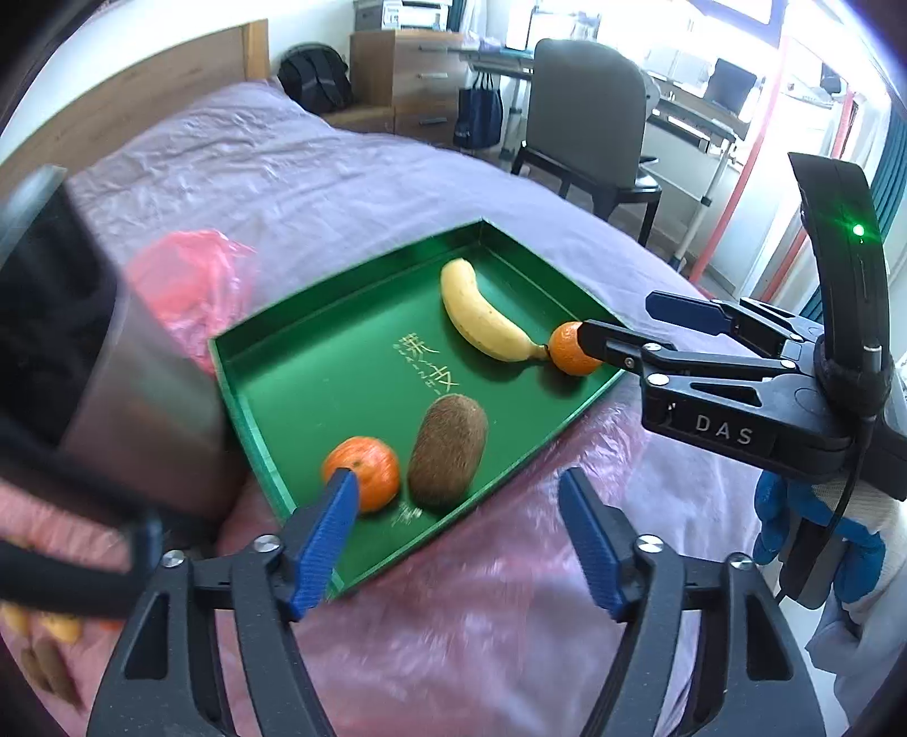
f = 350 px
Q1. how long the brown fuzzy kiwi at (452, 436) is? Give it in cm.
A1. 7.3 centimeters

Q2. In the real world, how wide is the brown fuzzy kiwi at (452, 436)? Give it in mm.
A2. 41 millimeters

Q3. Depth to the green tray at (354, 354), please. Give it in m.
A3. 0.272 meters

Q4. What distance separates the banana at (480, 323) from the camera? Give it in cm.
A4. 26.2 centimeters

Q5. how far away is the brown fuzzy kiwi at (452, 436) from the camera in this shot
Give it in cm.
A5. 20.7 centimeters

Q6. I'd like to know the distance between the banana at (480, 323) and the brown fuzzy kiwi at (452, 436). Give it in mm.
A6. 97 millimeters

